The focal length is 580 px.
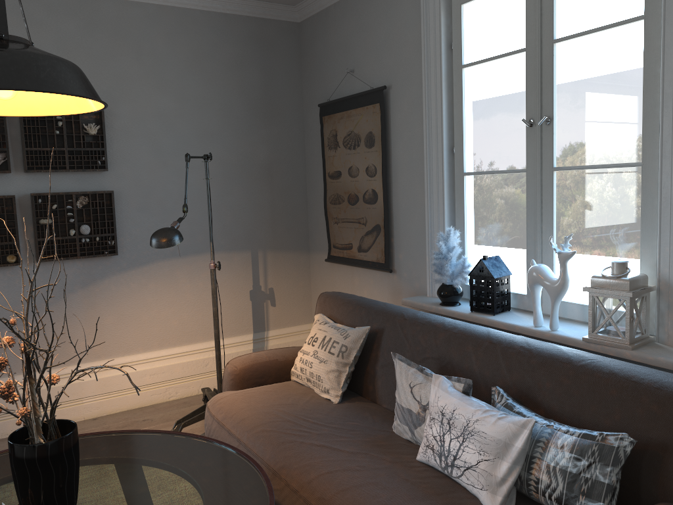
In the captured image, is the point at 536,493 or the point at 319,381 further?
the point at 319,381

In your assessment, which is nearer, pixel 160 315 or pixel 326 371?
pixel 326 371

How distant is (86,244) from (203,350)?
3.52 feet

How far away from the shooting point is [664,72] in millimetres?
2123

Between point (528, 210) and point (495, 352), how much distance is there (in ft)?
2.91

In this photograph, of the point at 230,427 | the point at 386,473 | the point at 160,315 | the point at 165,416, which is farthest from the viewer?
the point at 160,315

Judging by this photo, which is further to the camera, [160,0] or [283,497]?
[160,0]

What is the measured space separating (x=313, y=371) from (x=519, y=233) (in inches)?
47.2

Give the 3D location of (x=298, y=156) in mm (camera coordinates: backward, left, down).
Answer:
(-4439, 293, -705)

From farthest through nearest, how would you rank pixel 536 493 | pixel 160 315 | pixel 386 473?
1. pixel 160 315
2. pixel 386 473
3. pixel 536 493

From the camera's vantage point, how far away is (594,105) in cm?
243

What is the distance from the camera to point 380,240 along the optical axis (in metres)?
3.67

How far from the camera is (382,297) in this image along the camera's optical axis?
3.78 metres

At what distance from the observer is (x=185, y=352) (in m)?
4.06

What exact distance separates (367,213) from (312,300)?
1.11 metres

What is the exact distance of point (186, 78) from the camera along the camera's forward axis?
13.0 ft

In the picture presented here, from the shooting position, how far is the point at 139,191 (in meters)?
3.84

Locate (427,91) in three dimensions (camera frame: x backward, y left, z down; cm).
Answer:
(-319, -50, -86)

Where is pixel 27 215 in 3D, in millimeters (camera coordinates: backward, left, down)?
(-3509, 1858, -201)

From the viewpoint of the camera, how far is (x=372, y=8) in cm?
359

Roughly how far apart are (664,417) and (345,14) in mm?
3123

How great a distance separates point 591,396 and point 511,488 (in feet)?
1.24

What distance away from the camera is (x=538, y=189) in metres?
2.69
